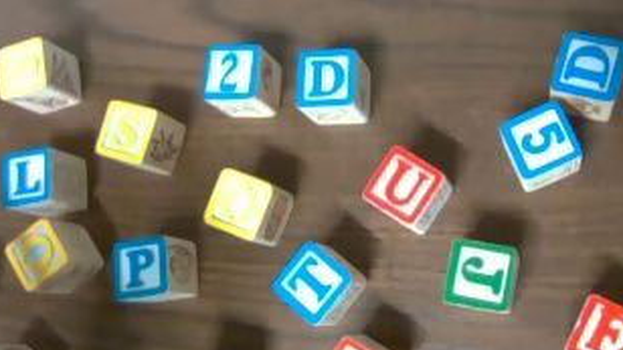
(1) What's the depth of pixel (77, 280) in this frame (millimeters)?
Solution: Maybe 387 mm.
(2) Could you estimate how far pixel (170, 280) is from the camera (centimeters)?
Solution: Maybe 34.3 cm.
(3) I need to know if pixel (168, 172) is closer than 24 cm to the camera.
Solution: no
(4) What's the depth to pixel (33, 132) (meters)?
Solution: Approximately 0.430 m.
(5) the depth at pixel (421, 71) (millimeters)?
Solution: The camera is 352 mm from pixel (421, 71).
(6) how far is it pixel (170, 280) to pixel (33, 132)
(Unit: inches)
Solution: Best guess: 5.9 in.
